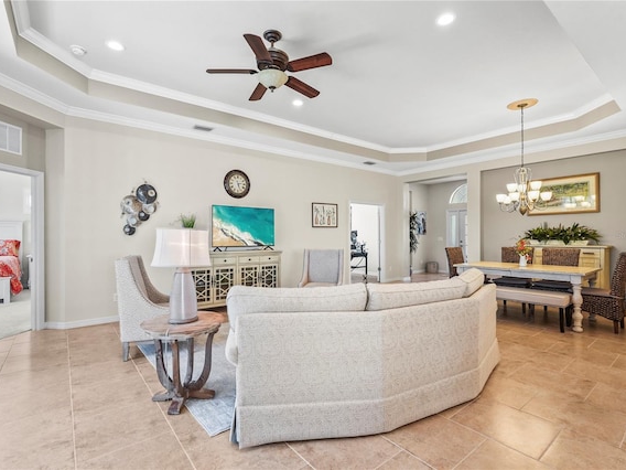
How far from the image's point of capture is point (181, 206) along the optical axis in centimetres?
498

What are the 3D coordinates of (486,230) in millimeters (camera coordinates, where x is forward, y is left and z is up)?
(6966, -3569, 102)

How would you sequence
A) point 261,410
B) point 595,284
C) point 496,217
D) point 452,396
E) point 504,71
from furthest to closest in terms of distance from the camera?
point 496,217, point 595,284, point 504,71, point 452,396, point 261,410

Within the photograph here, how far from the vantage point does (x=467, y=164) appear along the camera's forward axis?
7172 millimetres

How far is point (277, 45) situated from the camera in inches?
130

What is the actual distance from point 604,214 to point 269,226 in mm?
5567

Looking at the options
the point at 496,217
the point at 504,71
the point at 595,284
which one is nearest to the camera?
the point at 504,71

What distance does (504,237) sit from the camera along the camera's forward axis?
6.72 m

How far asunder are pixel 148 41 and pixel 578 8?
11.6 ft

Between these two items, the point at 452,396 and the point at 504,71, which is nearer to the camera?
the point at 452,396

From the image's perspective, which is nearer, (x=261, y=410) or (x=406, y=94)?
(x=261, y=410)

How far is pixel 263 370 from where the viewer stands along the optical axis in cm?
184

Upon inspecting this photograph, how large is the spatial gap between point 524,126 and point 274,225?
4644 mm

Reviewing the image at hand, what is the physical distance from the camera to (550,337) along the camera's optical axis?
12.8 ft

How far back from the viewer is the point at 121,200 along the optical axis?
4494 millimetres

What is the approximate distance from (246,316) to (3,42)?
128 inches

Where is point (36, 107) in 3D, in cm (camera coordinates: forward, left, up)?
(375, 320, 147)

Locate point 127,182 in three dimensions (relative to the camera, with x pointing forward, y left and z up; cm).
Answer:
(454, 259, 73)

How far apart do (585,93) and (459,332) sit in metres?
4.27

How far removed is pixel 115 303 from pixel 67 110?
2.56 m

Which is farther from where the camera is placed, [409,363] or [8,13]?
[8,13]

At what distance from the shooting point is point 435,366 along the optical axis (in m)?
2.18

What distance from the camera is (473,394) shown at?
240 centimetres
